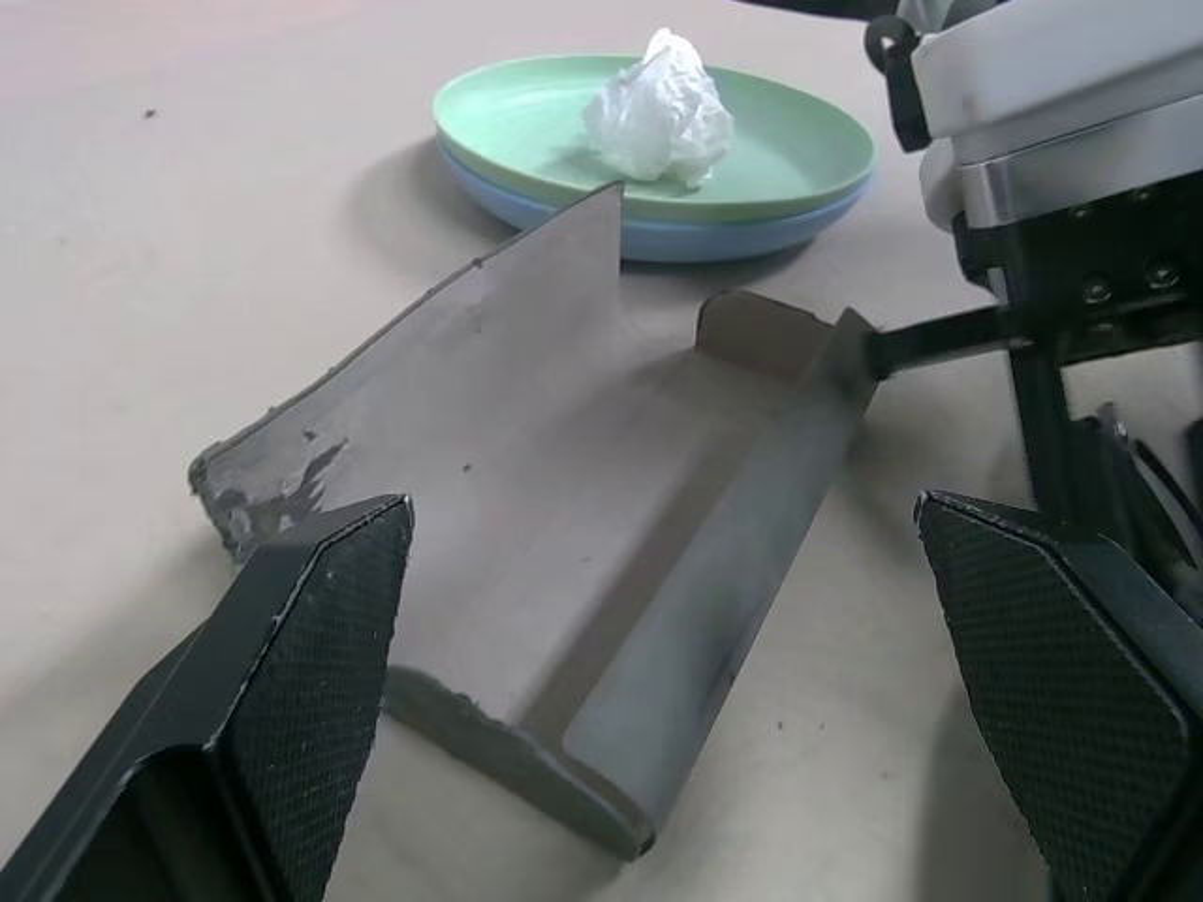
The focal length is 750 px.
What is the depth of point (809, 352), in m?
0.225
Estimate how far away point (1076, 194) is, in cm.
12.8
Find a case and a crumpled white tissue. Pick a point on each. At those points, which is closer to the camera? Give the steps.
Case: at (564, 525), depth ≈ 18.9 cm
Crumpled white tissue: at (656, 113), depth ≈ 29.5 cm
Comparison: 18.9 < 29.5
Answer: case
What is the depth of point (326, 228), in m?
0.301
